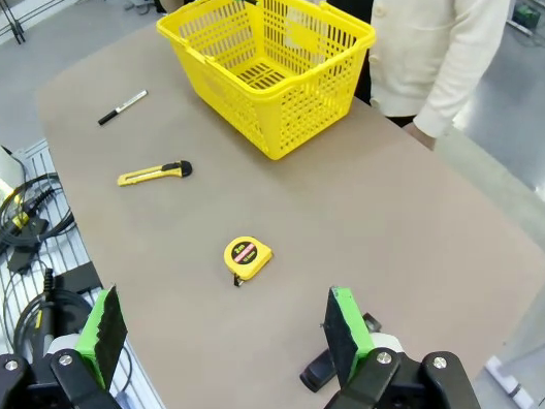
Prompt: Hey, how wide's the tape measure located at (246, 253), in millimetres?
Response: Maybe 60 mm.

